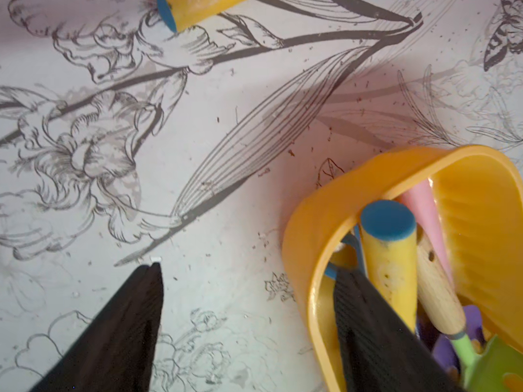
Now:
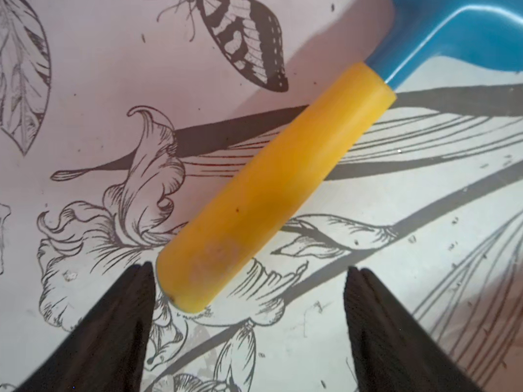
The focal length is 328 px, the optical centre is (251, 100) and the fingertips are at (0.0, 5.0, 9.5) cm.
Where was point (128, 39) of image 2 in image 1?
out of view
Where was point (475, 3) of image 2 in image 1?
out of view
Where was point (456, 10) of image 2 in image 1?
out of view
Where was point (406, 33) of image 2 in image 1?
out of view
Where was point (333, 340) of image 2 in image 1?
[233, 94]
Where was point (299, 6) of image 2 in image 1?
out of view
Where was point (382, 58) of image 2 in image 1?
out of view
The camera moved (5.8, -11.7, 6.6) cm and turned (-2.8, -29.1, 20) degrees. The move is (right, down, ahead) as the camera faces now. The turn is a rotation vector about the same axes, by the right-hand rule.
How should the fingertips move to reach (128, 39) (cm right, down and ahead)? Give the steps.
Match in image 1: out of view, so can't triangulate
Depth by eye: about 13.3 cm
Right of the camera: about -5.0 cm
Down from the camera: about -2.3 cm
From the fingertips = (right, down, depth) - fingertips = (-5.0, -2.3, 13.3) - (0.0, 5.0, 9.5) = (-5.0, -7.3, 3.8) cm
Between the fingers? no
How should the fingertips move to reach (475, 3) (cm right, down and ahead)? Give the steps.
Match in image 1: out of view, so can't triangulate
Depth by eye: about 9.2 cm
Right of the camera: about 6.3 cm
Down from the camera: about -2.5 cm
From the fingertips = (right, down, depth) - fingertips = (6.3, -2.5, 9.2) - (0.0, 5.0, 9.5) = (6.3, -7.5, -0.3) cm
Between the fingers? no
